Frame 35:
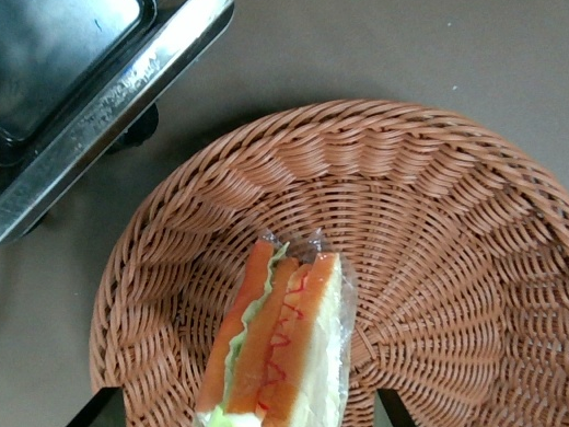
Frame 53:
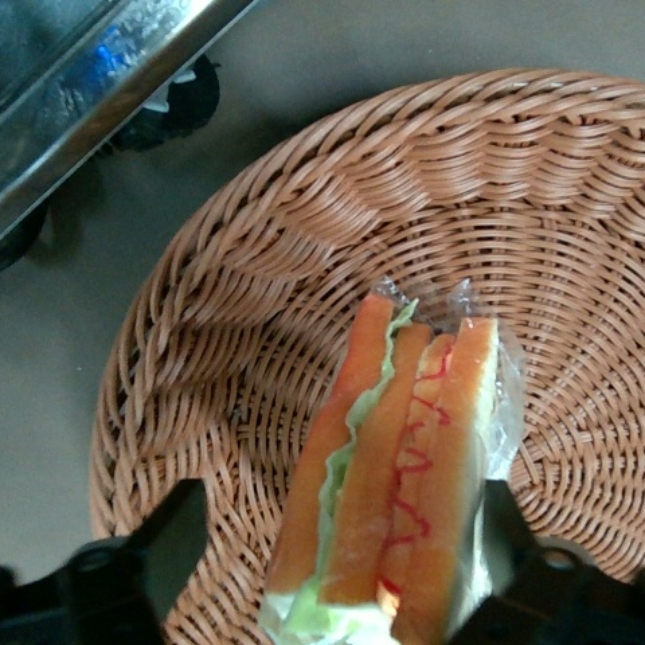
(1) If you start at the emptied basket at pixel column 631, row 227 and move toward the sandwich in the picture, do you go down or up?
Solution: Down.
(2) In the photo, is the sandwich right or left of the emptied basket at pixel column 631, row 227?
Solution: Left.
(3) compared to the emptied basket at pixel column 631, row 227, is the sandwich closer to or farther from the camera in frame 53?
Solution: Closer.
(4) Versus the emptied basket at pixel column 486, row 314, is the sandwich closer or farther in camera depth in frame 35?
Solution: Closer.
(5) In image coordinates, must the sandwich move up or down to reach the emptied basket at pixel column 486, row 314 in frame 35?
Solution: Up.
